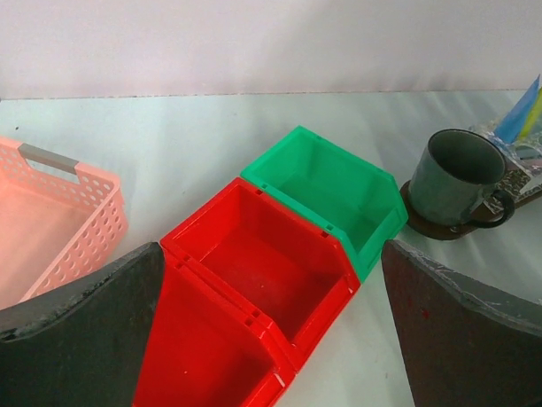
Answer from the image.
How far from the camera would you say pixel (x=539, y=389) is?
0.06 meters.

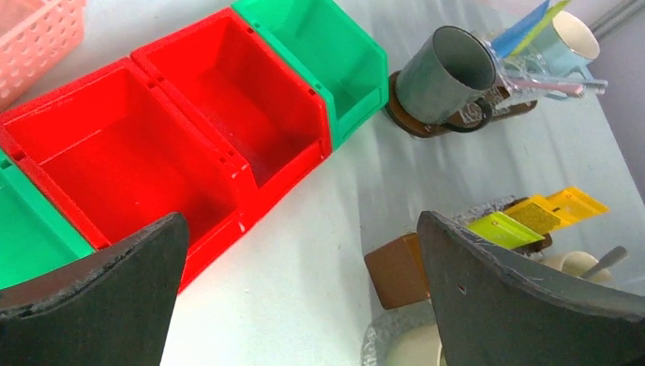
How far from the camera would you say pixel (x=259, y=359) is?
0.35 meters.

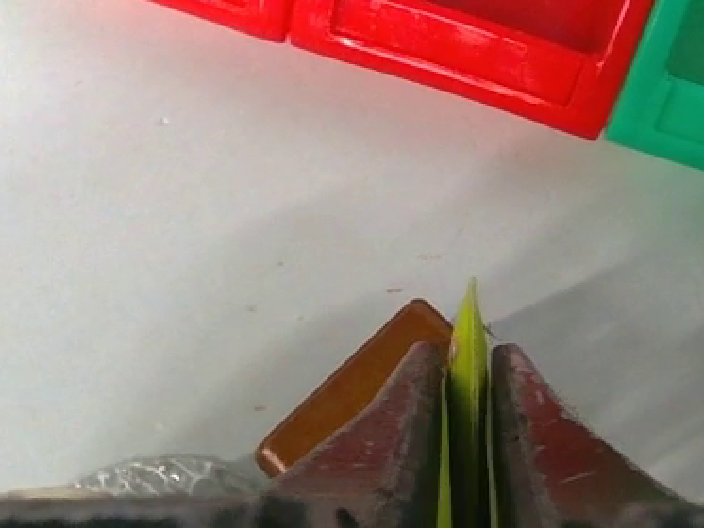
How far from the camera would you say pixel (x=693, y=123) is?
0.28 meters.

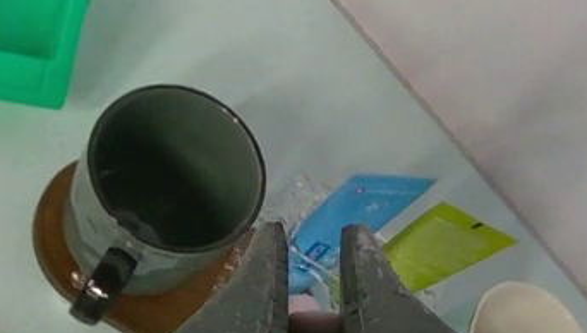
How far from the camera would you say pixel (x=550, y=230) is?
0.61 meters.

